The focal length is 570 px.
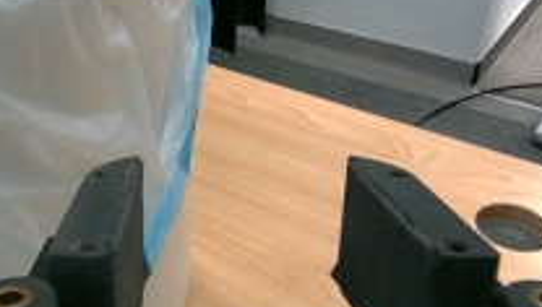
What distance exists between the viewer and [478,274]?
0.08m

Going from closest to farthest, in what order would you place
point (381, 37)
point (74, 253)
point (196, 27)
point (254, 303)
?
point (74, 253) < point (196, 27) < point (254, 303) < point (381, 37)

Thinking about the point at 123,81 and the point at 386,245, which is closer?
the point at 386,245

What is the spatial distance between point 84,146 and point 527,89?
1816 mm

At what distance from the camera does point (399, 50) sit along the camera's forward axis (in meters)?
1.87

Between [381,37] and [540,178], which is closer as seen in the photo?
[540,178]

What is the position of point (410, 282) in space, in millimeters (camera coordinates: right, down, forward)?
(19, 18, 81)

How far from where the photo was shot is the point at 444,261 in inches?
2.96

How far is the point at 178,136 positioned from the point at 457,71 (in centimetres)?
171.5

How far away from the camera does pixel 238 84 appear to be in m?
0.59

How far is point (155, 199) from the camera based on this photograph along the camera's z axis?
0.688 ft

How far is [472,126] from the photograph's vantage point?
1.64 meters

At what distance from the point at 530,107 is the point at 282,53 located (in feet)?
2.58

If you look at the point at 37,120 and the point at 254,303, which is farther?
the point at 254,303

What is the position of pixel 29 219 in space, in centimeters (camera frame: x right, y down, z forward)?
(-7.6, 2.1, 16.9)

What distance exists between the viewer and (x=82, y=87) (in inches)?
6.47

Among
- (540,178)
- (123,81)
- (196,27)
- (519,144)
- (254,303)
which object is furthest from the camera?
(519,144)

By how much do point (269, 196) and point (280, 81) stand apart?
143.6 centimetres

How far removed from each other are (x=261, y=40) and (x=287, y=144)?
166.0 centimetres

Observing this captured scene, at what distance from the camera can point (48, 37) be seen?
5.87 inches

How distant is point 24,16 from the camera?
14.2 centimetres

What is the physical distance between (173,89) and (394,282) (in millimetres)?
151

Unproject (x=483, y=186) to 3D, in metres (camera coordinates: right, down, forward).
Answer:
(0.160, 0.026, 0.459)
